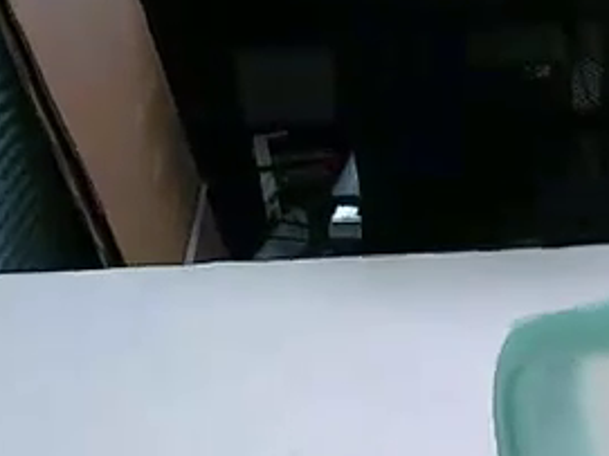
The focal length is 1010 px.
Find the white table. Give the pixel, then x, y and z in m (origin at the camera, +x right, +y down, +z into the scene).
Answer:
(55, 405), at (-0.114, 0.082, 0.482)

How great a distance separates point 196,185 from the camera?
1437mm

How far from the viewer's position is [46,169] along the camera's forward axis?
3.740ft

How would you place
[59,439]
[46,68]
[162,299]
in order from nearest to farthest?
[59,439] → [162,299] → [46,68]

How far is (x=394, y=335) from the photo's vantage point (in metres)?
0.495

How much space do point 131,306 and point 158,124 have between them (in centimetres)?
81.4

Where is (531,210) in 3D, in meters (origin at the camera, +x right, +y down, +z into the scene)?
(0.159, -0.013, 0.701)

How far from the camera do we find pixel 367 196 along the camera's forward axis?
2.438ft

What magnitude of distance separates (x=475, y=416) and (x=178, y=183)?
96.5 cm

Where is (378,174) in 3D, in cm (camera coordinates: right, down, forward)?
(5.3, -3.8, 72.3)

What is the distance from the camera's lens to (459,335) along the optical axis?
1.605ft

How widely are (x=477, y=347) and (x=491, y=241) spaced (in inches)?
10.16

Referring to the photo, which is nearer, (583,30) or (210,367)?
(210,367)

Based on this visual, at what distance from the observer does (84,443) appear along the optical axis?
0.456 meters

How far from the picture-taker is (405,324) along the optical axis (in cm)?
50.3

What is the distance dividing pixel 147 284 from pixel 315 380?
0.426 ft

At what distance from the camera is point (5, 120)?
1108 millimetres

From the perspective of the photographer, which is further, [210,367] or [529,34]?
[529,34]
